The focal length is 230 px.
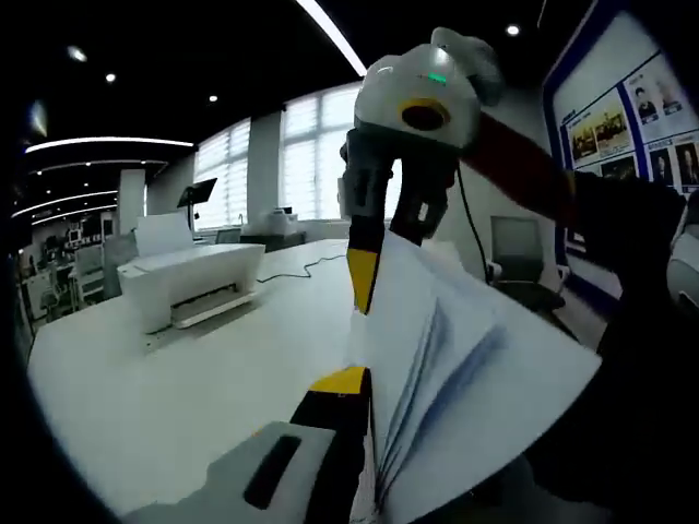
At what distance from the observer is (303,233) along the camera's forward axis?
275.2cm

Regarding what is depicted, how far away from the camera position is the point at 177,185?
144.19 inches

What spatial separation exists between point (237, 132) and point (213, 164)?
776 mm

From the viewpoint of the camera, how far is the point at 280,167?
9.011 ft

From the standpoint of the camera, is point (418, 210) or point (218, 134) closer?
point (418, 210)

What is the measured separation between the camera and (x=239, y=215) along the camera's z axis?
3.110 meters

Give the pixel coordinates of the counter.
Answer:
(164, 382)

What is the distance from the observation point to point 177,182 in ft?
11.990

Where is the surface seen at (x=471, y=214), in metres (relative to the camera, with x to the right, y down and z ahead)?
(1.098, -0.490, 2.184)

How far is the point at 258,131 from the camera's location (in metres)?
2.765

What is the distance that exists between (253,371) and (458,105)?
38.2 centimetres

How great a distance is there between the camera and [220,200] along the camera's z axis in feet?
10.689

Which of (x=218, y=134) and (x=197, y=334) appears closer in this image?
(x=197, y=334)

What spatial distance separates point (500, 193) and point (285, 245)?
2392 millimetres

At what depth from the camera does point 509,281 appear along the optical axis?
1498 millimetres

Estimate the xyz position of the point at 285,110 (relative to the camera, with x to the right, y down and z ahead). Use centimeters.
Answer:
(-114.4, -215.3, 262.3)

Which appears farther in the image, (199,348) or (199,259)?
(199,259)

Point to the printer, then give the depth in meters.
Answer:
(191,284), 0.438 meters

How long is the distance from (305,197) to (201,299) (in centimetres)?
245.4
